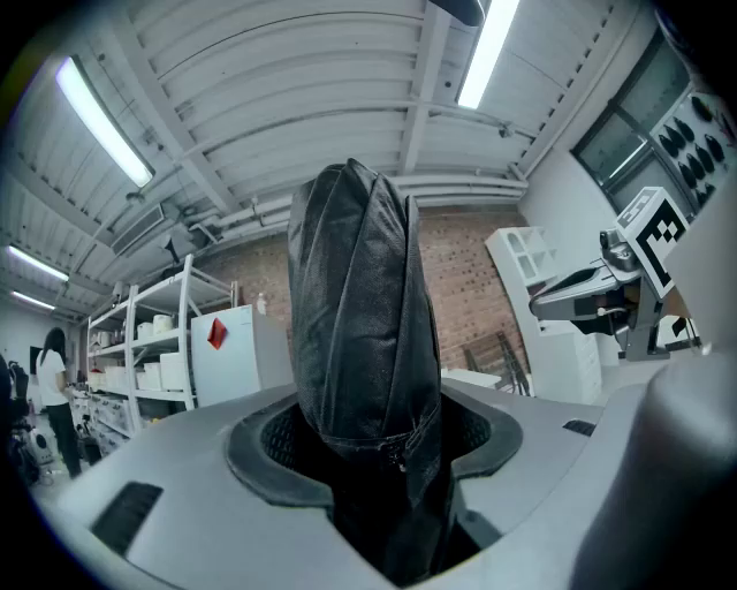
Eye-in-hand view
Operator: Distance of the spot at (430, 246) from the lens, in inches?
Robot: 67.5 inches
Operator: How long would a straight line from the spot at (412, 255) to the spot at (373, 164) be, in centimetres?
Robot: 199.3 centimetres
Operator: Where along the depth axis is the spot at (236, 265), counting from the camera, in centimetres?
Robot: 158.2 centimetres
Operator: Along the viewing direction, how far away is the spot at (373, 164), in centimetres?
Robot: 156.0 centimetres
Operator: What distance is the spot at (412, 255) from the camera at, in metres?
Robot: 0.073 metres
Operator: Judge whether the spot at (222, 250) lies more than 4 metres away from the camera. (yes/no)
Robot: no
